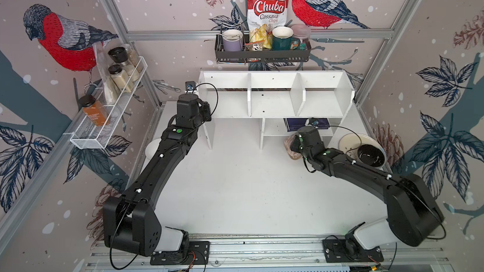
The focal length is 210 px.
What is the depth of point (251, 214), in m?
0.83
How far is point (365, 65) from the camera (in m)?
1.13
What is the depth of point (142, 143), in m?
1.11
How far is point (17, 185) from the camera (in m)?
0.52
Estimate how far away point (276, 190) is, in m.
0.90
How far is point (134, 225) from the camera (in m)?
0.41
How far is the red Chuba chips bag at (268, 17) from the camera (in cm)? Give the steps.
Physical size ≈ 17.2 cm
Edges: (247, 16), (288, 18)
Size in pixels = √((288 − 247)² + (18 − 16)²) = 41 px
Depth = focal length × physical size ÷ size in pixels = 210 × 17.2 ÷ 41 = 88.1 cm
